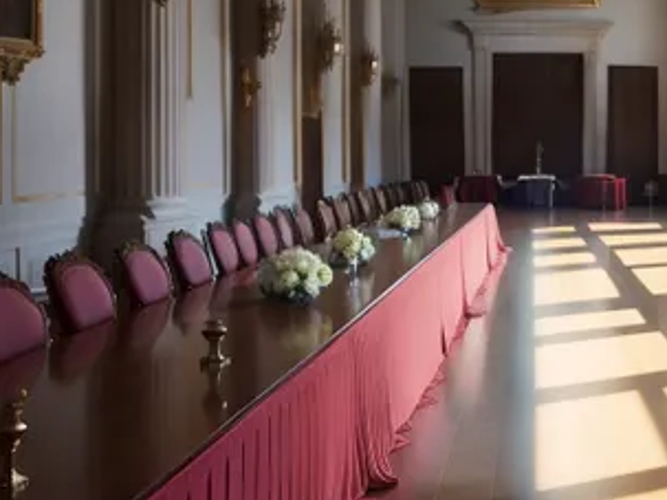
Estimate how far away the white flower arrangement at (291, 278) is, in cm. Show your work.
Edge pixels: (258, 275), (333, 275)
Actual size ≈ 32.2 cm
Apparent size = 333 - 258 = 75 px
Focal length ≈ 1250 px
Depth = focal length · actual size / apparent size = 1250 · 32.2 / 75 = 536.7 cm
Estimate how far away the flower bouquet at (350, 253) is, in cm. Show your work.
Edge pixels: (350, 226), (350, 275)
Actual size ≈ 27.0 cm
Apparent size = 275 - 226 = 49 px
Depth = focal length · actual size / apparent size = 1250 · 27.0 / 49 = 688.8 cm
